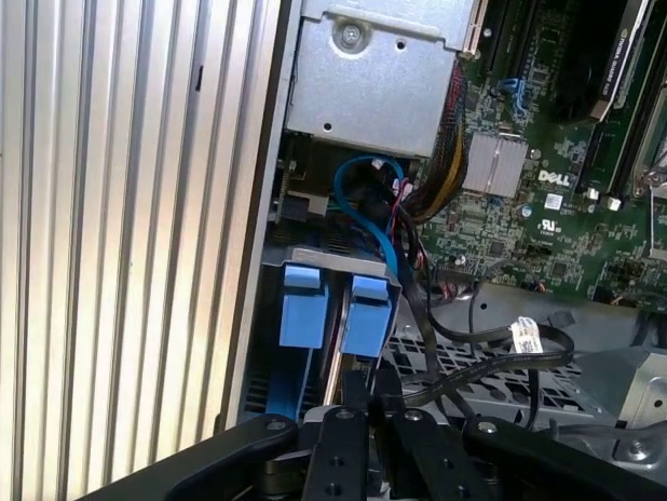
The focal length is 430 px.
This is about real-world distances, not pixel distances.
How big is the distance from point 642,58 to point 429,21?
224 mm

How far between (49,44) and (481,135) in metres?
0.322

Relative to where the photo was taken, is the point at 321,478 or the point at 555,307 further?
the point at 555,307

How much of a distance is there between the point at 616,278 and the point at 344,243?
26.3cm

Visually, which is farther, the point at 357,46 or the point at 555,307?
the point at 555,307

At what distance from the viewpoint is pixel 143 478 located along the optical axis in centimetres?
8.3

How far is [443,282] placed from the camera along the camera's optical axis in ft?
1.120

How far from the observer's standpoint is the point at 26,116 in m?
0.318

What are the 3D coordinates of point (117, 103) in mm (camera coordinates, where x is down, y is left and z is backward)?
(-111, 164, -321)

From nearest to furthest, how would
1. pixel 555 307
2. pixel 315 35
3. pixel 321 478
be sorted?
pixel 321 478 → pixel 315 35 → pixel 555 307

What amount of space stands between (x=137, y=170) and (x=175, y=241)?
0.063 meters

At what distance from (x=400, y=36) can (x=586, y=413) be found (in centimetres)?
27.8

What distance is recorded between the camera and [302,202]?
208 millimetres

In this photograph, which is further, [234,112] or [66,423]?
[66,423]

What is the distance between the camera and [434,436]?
0.101m

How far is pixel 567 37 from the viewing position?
0.999 feet

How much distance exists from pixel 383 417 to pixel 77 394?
0.357 metres

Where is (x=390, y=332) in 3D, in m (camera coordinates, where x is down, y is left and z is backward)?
(0.040, -0.028, -0.208)

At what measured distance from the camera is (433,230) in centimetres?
33.6

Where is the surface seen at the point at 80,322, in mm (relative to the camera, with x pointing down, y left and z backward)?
(61, 215, -358)

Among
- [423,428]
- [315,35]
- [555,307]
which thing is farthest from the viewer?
[555,307]

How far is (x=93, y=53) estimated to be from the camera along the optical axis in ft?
1.023

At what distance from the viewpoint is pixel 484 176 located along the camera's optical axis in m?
0.319
